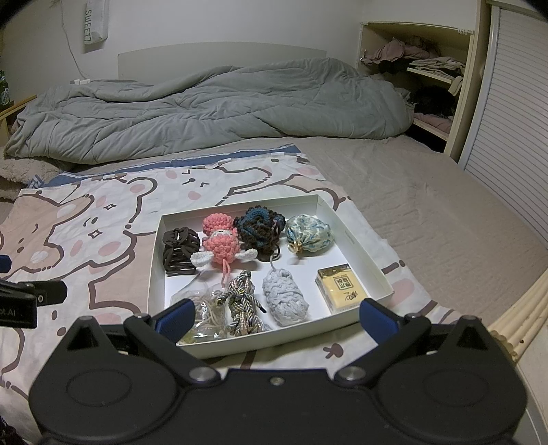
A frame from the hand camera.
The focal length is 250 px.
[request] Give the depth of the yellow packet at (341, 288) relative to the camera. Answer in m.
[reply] about 0.35 m
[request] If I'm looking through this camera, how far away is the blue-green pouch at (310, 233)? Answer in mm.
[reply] about 426 mm
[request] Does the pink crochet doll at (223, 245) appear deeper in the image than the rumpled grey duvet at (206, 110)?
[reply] nope
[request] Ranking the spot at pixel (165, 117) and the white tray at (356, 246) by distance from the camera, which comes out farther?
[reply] the spot at pixel (165, 117)
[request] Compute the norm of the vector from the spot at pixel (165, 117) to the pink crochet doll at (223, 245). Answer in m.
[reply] about 0.72 m
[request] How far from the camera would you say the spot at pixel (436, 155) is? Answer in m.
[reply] about 0.91 m
